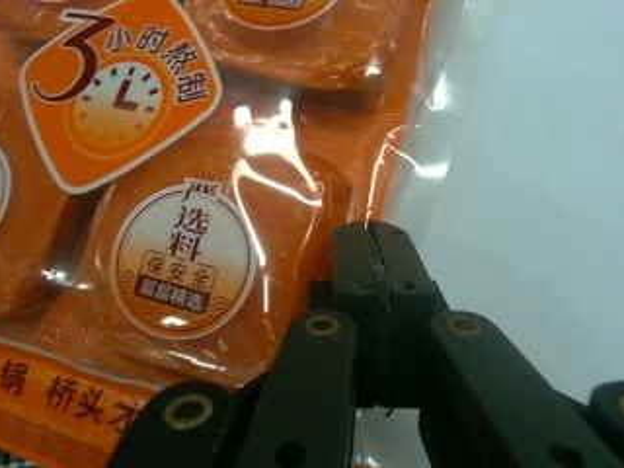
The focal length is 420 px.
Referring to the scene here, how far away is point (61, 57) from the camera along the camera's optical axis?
0.119 metres

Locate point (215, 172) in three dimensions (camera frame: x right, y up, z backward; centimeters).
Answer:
(-2.5, 1.6, -11.0)

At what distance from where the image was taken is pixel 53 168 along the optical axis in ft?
0.372

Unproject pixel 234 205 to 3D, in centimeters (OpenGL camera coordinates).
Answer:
(-1.9, 0.7, -10.8)

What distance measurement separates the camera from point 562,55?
12.8cm

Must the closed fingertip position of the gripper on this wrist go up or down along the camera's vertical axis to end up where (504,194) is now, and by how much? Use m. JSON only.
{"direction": "up", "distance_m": 0.021}

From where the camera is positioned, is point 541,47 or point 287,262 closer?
point 287,262

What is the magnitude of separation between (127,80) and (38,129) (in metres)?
0.028

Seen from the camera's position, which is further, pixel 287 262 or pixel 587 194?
pixel 587 194

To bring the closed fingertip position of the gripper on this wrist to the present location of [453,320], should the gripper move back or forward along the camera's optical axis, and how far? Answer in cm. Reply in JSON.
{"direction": "back", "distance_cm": 3.9}

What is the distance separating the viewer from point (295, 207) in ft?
0.355

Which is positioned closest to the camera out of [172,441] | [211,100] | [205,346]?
[172,441]

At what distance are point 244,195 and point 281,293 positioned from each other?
0.029 m

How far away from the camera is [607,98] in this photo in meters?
0.124

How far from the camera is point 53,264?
0.111 m

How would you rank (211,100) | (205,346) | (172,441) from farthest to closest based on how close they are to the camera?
(211,100)
(205,346)
(172,441)

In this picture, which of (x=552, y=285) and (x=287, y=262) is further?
(x=552, y=285)

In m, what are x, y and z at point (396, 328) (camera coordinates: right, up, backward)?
(0.016, -0.017, -0.077)

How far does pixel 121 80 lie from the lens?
4.54 inches

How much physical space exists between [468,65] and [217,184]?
90 mm

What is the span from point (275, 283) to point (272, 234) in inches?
0.64

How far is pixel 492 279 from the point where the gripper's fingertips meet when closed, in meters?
0.042

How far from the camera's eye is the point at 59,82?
0.117 meters

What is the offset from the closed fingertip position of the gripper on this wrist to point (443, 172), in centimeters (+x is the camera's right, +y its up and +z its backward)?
(2.9, 2.8, -2.1)

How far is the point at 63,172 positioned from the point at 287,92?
0.063 meters

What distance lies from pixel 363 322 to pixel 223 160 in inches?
2.29

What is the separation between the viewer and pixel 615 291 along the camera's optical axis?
118 millimetres
